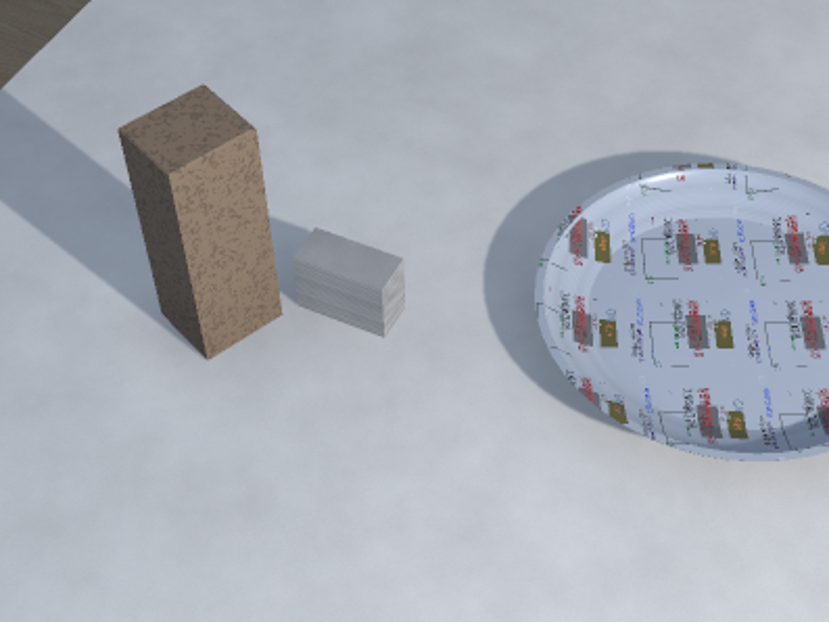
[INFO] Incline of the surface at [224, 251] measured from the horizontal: 90°
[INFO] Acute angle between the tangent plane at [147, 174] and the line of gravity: 0°
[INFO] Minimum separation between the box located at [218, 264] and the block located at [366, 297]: 0.009 m
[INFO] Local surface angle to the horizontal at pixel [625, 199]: 35°
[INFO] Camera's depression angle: 49°
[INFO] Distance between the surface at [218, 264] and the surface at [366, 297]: 0.071 m
